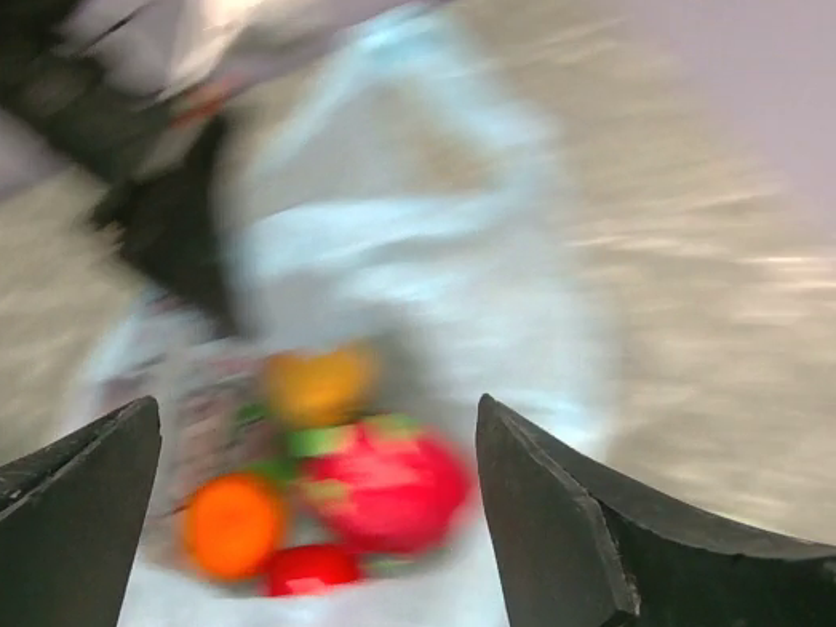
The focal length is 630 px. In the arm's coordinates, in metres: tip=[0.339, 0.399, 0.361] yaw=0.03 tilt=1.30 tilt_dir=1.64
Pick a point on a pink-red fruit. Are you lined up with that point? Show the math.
Pink-red fruit: pixel (389, 483)
Going straight down, the gripper lands at: (395, 538)
Error right in the image: about -0.002 m
Error up in the image: about 0.032 m
Image right, in the arm's axes = (cos(yaw), sin(yaw)) = (cos(0.03), sin(0.03)) = (1.000, 0.030)
Image up, in the arm's axes = (-sin(yaw), cos(yaw)) = (-0.030, 1.000)
Move = error right * image right + error up * image up = -0.002 * (1.000, 0.030) + 0.032 * (-0.030, 1.000) = (-0.003, 0.032) m
Goal = tip + move = (0.339, 0.399) + (-0.003, 0.032) = (0.336, 0.431) m
Length of the move = sqrt((-0.003)^2 + 0.032^2) = 0.032 m
Lined up (within 0.02 m)? 0.032 >= 0.02, so no
